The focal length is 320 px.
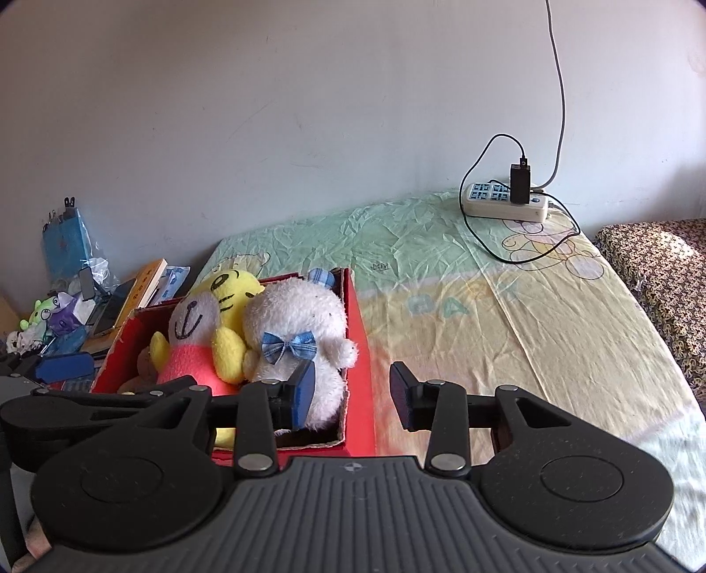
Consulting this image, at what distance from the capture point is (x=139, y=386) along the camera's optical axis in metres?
0.31

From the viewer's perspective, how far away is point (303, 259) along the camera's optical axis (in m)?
0.61

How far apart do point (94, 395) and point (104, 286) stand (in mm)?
874

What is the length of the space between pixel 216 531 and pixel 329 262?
1.820 ft

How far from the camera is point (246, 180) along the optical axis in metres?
0.69

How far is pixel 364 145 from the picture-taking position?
645 mm

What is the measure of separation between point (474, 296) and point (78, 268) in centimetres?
100.0

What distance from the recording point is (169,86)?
0.53 metres

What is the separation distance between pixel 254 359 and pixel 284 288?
0.190ft

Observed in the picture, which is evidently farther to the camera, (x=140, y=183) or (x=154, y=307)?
(x=140, y=183)

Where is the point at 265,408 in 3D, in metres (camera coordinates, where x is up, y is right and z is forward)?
(-0.031, -0.023, 0.078)

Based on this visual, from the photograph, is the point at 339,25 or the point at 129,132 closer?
the point at 339,25

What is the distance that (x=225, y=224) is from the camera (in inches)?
29.69

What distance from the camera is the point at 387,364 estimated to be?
0.38m

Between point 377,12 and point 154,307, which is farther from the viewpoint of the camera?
point 377,12

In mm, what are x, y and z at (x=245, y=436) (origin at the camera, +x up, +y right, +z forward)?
(-33, -24, 65)

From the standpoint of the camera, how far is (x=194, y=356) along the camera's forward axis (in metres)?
0.24

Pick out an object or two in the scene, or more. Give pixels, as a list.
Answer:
- red box (353,318)
